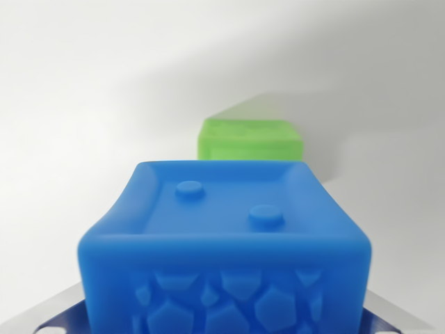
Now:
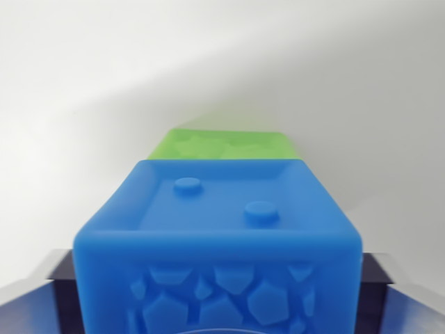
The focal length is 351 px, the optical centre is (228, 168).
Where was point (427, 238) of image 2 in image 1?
[393, 198]
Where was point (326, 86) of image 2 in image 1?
[316, 87]
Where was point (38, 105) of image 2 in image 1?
[111, 102]
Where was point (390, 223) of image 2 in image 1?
[365, 187]
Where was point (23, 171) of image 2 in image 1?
[98, 150]
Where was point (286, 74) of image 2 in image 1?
[288, 78]
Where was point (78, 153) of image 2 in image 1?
[138, 136]
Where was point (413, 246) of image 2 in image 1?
[382, 204]
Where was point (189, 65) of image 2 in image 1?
[219, 73]
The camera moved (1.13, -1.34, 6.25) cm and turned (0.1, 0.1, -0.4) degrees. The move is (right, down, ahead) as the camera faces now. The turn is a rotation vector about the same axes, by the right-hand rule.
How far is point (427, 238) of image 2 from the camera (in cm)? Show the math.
Same point in image 1: (393, 198)
Lens distortion: small
With the camera's turn undone = (393, 198) rotated by (-0.1, -0.1, 0.4) degrees = (392, 200)
Parallax in y = 200 − 238 = -38 px
Pixels from centre = 200 − 168 = 32 px
Depth = (focal length × move down − pixels from centre × move ahead) / parallax = (351 × (-1.34) − 32 × 6.25) / (-38) = (-470.34 − 200) / (-38) = -670.34 / (-38) = 17.6 cm
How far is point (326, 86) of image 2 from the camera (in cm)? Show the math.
Same point in image 1: (316, 87)
Lens distortion: small
With the camera's turn undone = (316, 87) rotated by (-0.1, -0.1, 0.4) degrees = (316, 88)
Parallax in x = 316 − 326 = -10 px
Pixels from centre = 316 − 228 = 88 px
Depth = (focal length × move right − pixels from centre × move ahead) / parallax = (351 × 1.13 − 88 × 6.25) / (-10) = (396.63 − 550) / (-10) = -153.37 / (-10) = 15.3 cm
